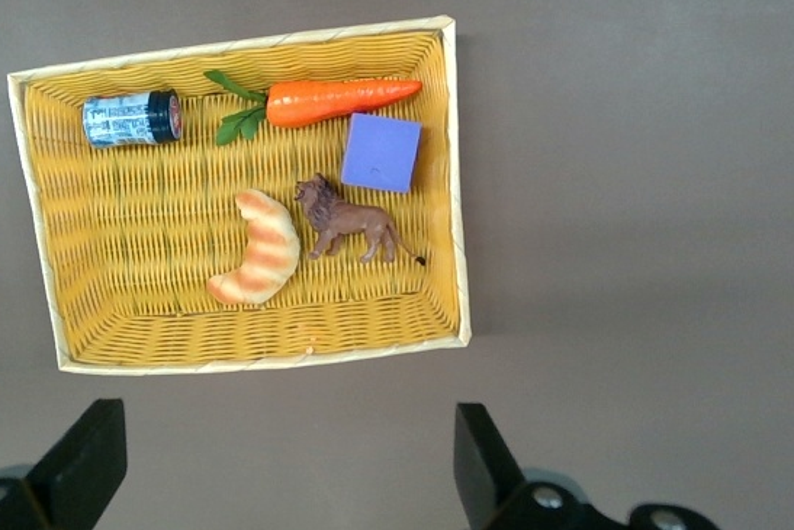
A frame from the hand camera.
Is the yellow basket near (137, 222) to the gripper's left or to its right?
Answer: left
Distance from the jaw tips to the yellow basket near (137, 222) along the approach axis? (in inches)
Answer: 15.9
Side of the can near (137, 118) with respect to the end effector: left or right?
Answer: left
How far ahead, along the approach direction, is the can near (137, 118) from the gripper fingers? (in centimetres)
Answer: 34.9
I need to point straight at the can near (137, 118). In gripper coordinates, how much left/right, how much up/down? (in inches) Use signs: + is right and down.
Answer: (-6.3, -4.0)
